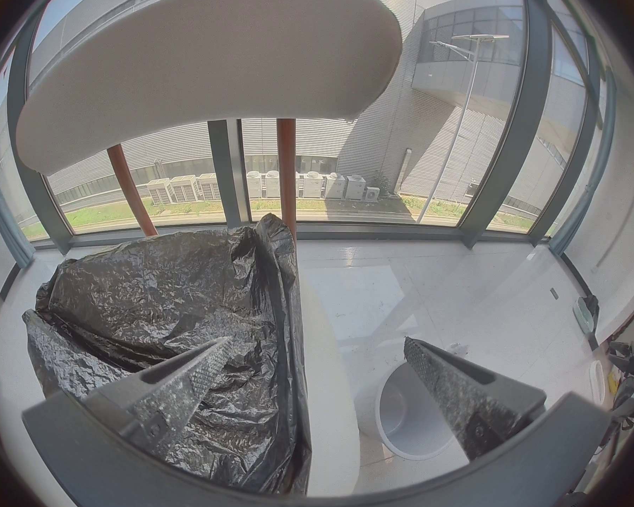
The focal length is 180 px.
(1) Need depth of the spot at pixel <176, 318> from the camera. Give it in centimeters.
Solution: 13.5 centimeters
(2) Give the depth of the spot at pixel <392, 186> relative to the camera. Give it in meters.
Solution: 0.894 meters
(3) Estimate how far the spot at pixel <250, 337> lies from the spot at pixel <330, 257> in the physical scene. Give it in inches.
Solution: 29.1 inches
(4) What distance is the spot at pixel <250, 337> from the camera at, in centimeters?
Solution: 16.2 centimeters
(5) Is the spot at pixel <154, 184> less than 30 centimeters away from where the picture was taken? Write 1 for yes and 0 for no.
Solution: 0
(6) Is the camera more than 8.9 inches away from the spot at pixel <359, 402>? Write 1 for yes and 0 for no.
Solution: 1
